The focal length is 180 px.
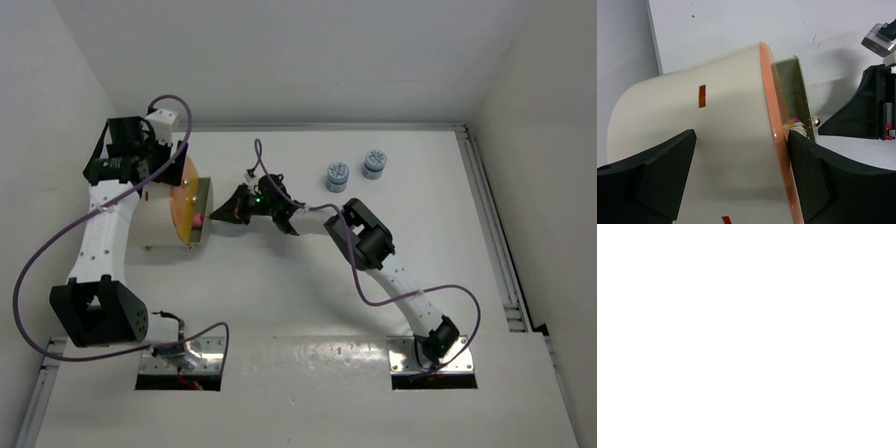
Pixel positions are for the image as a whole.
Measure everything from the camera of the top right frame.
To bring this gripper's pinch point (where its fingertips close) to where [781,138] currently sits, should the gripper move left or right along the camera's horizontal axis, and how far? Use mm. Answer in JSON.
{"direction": "right", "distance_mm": 31}

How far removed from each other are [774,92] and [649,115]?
0.377 ft

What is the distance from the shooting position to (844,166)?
0.243ft

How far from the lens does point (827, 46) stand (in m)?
0.35

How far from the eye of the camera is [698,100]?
15.5 cm

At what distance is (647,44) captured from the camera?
1.616 feet

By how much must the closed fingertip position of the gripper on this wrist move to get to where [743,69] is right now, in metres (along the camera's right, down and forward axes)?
(0.003, -0.054, 0.004)

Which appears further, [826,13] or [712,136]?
[826,13]

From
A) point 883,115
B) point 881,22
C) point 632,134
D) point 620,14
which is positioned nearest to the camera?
point 632,134

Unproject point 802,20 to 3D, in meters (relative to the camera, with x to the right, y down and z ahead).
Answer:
(0.108, -0.182, 0.361)

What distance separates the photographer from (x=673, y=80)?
0.18 metres

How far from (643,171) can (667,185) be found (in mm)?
27

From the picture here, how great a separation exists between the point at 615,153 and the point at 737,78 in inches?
5.28

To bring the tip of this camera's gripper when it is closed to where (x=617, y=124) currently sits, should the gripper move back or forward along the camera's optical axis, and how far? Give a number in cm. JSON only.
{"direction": "forward", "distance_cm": 2.6}

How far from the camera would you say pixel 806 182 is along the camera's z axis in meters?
0.10

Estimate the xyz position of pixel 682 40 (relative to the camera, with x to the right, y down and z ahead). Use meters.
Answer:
(-0.151, -0.165, 0.418)

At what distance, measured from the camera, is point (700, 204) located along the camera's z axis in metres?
0.15

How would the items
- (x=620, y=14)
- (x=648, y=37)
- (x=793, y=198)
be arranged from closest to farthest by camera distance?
1. (x=793, y=198)
2. (x=620, y=14)
3. (x=648, y=37)

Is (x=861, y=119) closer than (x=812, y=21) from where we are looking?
Yes

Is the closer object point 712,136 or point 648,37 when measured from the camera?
point 712,136

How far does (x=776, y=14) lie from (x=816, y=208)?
376 millimetres

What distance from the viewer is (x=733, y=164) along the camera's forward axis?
140 mm

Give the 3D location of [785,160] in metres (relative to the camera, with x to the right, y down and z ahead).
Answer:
(0.027, 0.036, 0.134)

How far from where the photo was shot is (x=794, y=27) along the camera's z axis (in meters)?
0.36

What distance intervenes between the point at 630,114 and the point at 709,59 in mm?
262

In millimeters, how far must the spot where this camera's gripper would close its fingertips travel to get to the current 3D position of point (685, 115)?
50

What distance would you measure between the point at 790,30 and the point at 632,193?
379 mm
